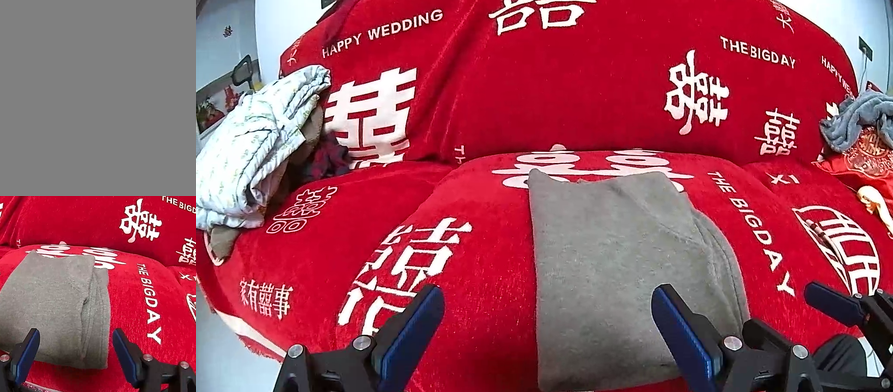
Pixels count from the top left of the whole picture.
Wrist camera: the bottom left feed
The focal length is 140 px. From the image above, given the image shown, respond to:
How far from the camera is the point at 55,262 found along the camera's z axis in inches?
12.39

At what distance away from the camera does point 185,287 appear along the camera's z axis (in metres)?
0.477

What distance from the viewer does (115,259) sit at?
0.498m

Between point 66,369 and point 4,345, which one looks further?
point 66,369

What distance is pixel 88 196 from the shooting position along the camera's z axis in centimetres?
48.0

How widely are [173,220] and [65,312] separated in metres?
0.657

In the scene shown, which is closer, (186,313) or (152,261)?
(186,313)

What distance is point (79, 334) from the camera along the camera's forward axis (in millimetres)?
185

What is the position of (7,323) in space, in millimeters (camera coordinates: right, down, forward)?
(-141, 48, 176)

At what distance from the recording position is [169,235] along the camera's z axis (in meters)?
0.549

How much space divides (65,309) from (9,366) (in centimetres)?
15.1

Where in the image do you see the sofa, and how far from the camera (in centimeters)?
(173, 340), 25.1 centimeters

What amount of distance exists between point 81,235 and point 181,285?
473 mm

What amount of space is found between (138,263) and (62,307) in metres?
0.383

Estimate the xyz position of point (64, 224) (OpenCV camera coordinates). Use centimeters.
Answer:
(-13.8, -30.5, 53.1)

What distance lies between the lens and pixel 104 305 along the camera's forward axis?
23.7 centimetres

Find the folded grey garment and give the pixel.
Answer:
[55,309]

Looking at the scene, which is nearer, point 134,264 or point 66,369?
point 66,369

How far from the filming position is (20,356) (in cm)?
7.0
